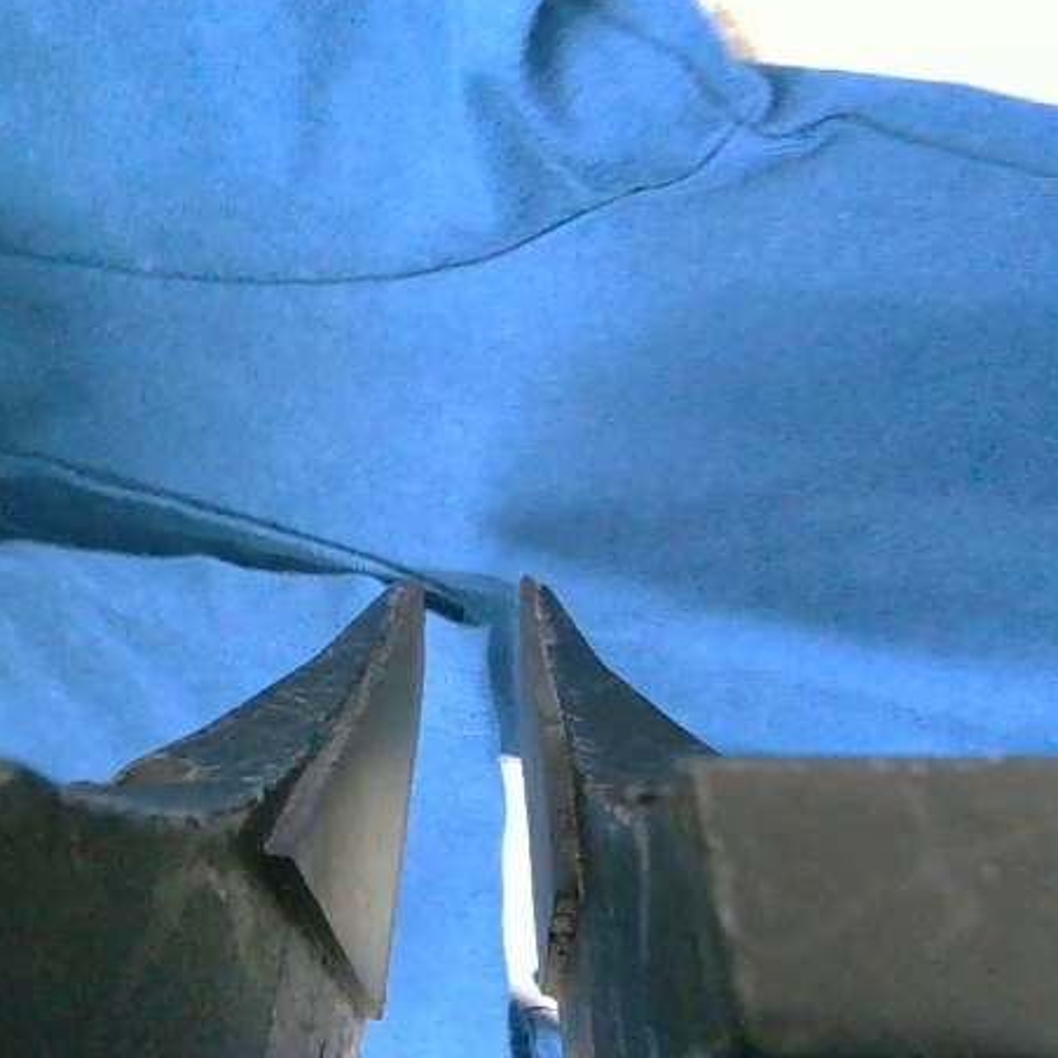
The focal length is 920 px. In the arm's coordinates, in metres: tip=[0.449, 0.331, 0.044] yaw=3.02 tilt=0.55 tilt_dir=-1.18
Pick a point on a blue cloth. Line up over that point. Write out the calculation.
Blue cloth: at (298, 272)
Going straight down, the gripper lands at: (507, 549)
Error right in the image ≈ -0.036 m
Error up in the image ≈ 0.049 m
Image right, in the arm's axes = (cos(yaw), sin(yaw)) = (cos(3.02), sin(3.02)) = (-0.993, 0.121)
Image up, in the arm's axes = (-sin(yaw), cos(yaw)) = (-0.121, -0.993)
Move = error right * image right + error up * image up = -0.036 * (-0.993, 0.121) + 0.049 * (-0.121, -0.993) = (0.030, -0.053) m
Goal = tip + move = (0.449, 0.331) + (0.030, -0.053) = (0.479, 0.278) m
Distance to move = sqrt(0.030^2 + (-0.053)^2) = 0.061 m
Lined up to begin with (within 0.02 m)? 0.061 >= 0.02, so no
